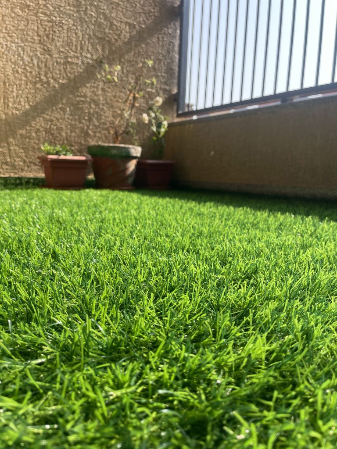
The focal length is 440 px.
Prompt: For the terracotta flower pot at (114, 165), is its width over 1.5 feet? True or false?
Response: false

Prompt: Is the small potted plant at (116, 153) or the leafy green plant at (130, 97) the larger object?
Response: the small potted plant

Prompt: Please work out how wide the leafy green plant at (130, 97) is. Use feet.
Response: about 1.1 feet

